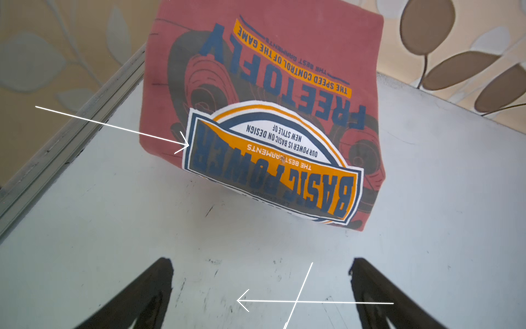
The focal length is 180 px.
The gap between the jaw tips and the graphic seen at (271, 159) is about 95mm.
